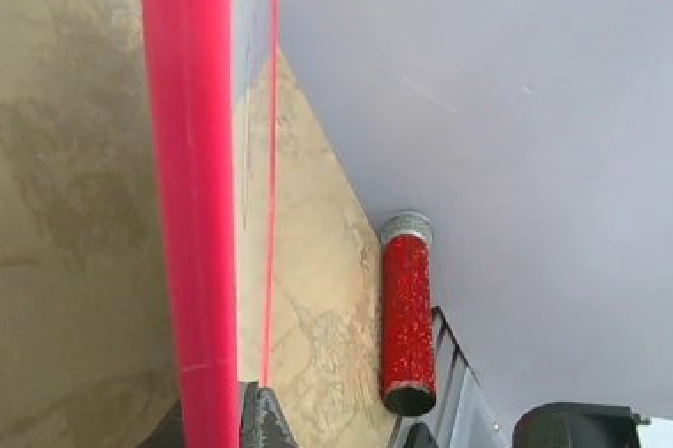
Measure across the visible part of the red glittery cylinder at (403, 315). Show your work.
Physical size: about 4.1 cm
Edges: (381, 315), (431, 315)
Size in pixels = 431 - 381 = 50 px
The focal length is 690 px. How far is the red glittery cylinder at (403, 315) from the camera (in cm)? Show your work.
Depth = focal length * physical size / size in pixels = 690 * 4.1 / 50 = 56.6 cm
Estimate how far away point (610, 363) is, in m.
0.68
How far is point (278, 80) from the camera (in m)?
0.60
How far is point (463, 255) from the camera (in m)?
0.68
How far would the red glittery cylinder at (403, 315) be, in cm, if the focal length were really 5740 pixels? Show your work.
Depth = focal length * physical size / size in pixels = 5740 * 4.1 / 50 = 470.7 cm
